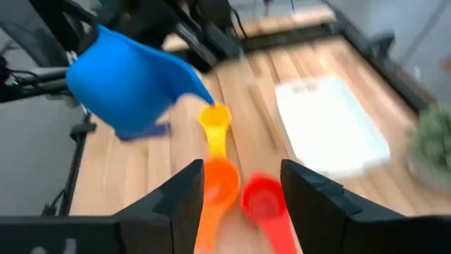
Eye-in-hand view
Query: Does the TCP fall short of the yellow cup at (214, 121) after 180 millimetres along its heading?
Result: Yes
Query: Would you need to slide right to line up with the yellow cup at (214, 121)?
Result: No
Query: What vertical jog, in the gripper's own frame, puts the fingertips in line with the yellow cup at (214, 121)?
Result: Down 104 millimetres
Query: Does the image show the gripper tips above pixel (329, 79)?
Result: No
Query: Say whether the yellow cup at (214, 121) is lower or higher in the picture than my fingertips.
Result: Higher
